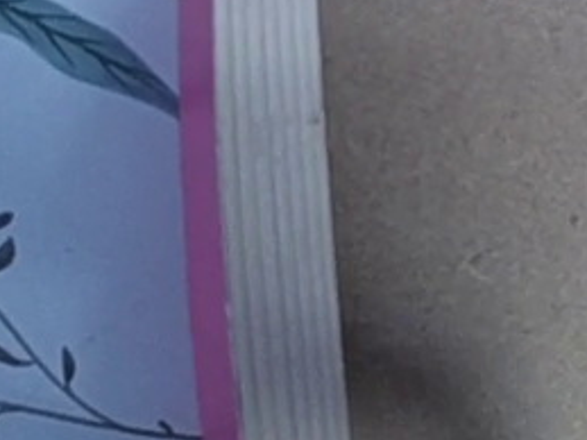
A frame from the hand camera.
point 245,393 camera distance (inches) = 3.8
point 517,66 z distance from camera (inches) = 4.8
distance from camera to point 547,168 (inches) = 4.8
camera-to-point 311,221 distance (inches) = 4.0
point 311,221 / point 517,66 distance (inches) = 1.8
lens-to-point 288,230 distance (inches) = 4.0
